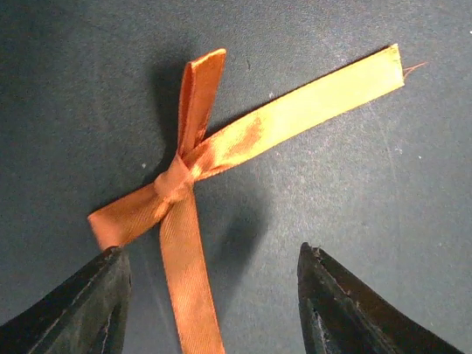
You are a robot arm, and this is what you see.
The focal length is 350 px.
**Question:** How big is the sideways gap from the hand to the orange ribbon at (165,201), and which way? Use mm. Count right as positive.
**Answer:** -16

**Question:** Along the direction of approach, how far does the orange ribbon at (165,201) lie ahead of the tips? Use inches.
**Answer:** 0.5

